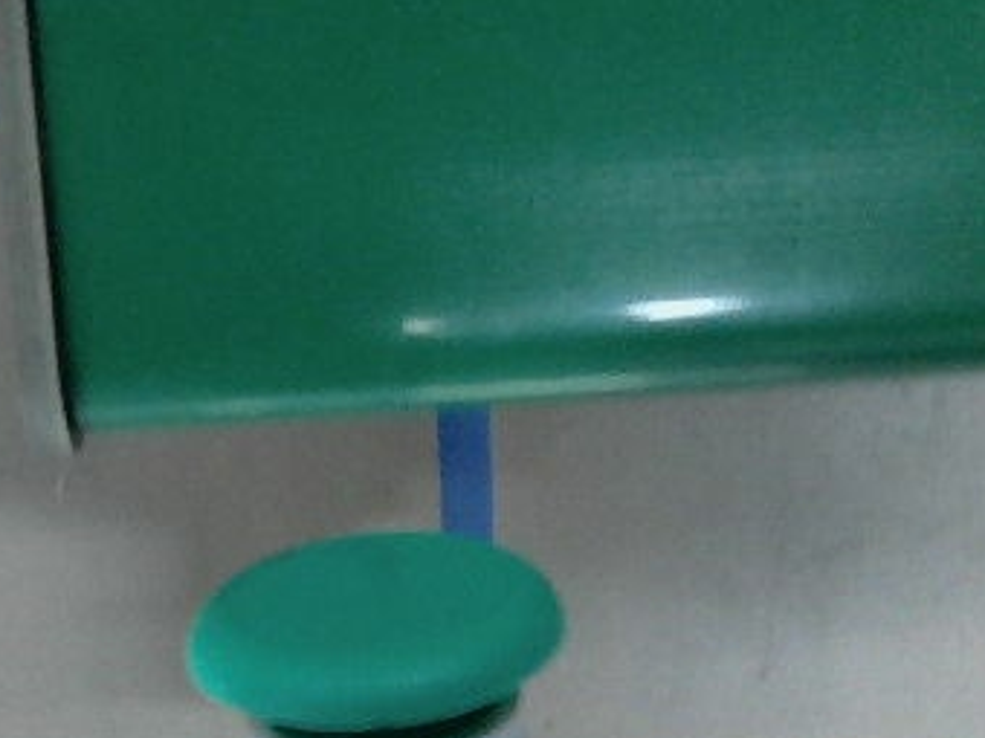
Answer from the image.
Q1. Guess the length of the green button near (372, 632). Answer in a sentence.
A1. At its longest, the green button near (372, 632) measures roughly 0.042 m.

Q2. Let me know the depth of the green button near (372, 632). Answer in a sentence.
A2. Relative to the camera, the green button near (372, 632) sits at a depth of 0.151 m.

